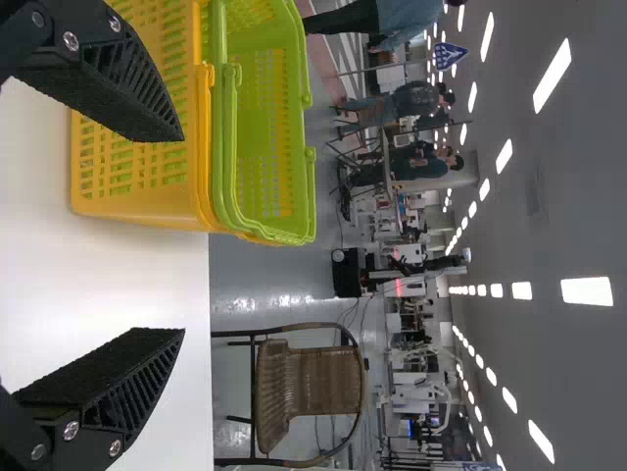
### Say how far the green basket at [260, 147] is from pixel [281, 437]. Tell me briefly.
It comes to 1.46 meters.

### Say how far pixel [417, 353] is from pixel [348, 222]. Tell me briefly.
It comes to 3.29 meters.

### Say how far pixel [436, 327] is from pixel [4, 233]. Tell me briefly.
It comes to 7.86 meters.

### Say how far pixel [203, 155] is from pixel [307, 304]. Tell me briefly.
It comes to 3.27 meters.

